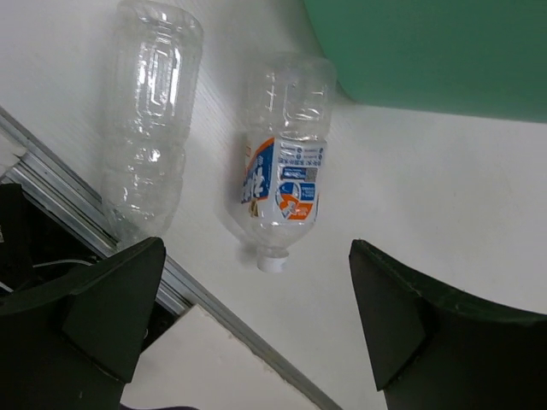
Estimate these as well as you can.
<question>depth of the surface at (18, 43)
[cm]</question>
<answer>Roughly 25.0 cm.</answer>
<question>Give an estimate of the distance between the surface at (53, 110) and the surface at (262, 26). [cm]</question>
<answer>That's roughly 19.2 cm.</answer>
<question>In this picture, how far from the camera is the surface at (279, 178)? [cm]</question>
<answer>It's about 28.1 cm away.</answer>
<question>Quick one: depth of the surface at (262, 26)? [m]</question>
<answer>That's 0.300 m.</answer>
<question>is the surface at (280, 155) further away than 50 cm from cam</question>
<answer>No</answer>
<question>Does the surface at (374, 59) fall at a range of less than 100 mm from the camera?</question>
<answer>No</answer>
